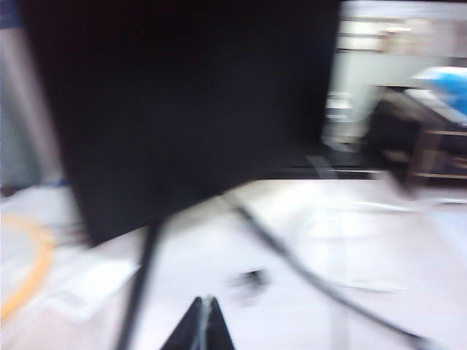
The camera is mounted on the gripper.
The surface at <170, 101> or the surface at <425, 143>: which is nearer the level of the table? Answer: The surface at <425, 143>
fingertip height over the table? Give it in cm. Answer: 18.6cm
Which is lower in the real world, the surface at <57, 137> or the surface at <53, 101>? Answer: The surface at <57, 137>
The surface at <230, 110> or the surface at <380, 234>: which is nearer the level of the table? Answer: The surface at <380, 234>
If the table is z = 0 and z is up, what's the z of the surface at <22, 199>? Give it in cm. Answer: 4.9cm
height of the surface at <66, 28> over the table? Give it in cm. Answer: 23.6cm
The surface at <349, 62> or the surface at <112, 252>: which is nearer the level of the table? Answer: The surface at <112, 252>
